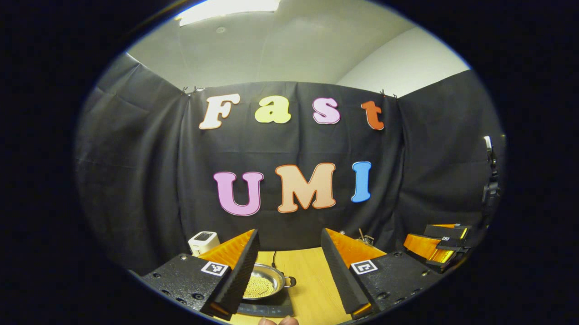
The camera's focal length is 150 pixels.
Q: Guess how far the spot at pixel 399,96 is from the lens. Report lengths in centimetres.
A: 75.7 centimetres
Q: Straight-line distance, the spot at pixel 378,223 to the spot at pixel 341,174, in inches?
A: 20.7 inches
